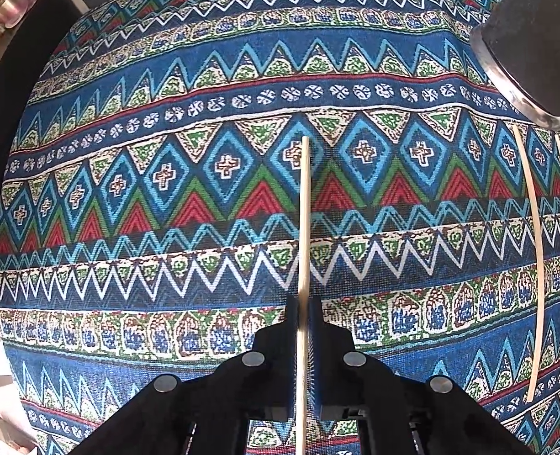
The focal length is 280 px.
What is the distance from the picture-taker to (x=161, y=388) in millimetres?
64

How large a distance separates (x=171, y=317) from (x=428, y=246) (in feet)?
0.48

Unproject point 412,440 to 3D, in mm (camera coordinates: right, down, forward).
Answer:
(29, 48, 45)

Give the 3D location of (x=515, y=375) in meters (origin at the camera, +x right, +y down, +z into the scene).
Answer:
(0.154, 0.098, 0.117)

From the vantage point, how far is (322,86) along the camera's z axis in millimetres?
162

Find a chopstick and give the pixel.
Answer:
[305,221]

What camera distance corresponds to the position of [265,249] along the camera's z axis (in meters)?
0.14

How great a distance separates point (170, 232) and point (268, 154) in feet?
0.23

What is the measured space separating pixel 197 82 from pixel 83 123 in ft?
0.32

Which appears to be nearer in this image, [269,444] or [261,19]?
[269,444]

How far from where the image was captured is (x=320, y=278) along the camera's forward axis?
0.14m

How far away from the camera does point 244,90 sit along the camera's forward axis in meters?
0.16

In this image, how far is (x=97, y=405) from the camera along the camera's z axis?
5.16 inches

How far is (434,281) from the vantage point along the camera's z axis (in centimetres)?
13.7

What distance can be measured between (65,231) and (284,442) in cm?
19.2

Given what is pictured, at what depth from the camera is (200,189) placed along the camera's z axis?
5.98 inches
